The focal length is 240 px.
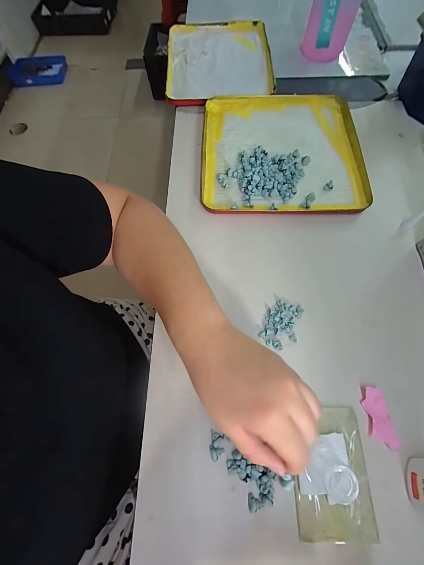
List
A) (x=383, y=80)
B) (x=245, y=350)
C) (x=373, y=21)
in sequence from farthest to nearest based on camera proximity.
(x=373, y=21)
(x=383, y=80)
(x=245, y=350)

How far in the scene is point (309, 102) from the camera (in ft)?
1.354

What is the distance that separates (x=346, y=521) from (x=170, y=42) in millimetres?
810

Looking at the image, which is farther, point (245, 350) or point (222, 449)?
point (222, 449)

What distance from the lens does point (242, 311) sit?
29.0 cm

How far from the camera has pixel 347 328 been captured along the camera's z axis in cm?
28.4

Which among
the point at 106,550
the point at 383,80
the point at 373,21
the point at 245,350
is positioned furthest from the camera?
the point at 373,21

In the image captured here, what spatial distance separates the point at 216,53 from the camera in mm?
497

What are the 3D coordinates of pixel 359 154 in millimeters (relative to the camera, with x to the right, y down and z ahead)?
(236, -204, 379)

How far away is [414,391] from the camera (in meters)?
0.257

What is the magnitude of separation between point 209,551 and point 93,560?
200mm

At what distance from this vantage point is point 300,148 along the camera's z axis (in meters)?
0.376

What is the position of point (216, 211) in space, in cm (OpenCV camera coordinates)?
(0.6, -10.0, 33.4)

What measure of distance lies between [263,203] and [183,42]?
1.592ft

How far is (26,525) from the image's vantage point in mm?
174

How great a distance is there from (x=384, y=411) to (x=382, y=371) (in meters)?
0.041

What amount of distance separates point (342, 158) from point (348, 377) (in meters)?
0.325

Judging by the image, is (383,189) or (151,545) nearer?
(151,545)

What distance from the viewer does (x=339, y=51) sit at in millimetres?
464

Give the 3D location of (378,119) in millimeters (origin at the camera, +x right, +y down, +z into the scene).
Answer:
(287, -281, 409)

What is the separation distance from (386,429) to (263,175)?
344 millimetres

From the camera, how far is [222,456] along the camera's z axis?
0.779 feet
